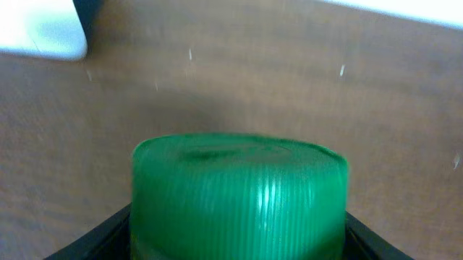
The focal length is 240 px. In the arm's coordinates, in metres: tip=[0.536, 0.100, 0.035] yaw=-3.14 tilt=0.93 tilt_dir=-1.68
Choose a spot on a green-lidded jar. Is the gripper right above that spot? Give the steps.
Green-lidded jar: pixel (240, 195)
Where the gripper would land: (228, 215)
Error right in the image ≈ -0.003 m
Error up in the image ≈ -0.001 m
Image right, in the arm's axes = (cos(yaw), sin(yaw)) = (cos(-3.14), sin(-3.14)) = (-1.000, -0.002)
Image up, in the arm's axes = (-sin(yaw), cos(yaw)) = (0.002, -1.000)
Move = error right · image right + error up · image up = -0.003 · (-1.000, -0.002) + (-0.001) · (0.002, -1.000) = (0.003, 0.001) m
Goal = tip + move = (0.536, 0.100) + (0.003, 0.001) = (0.539, 0.101) m
Distance to move = √(0.003² + 0.001²) = 0.003 m
Lined up (within 0.02 m)? 0.003 < 0.02, so yes
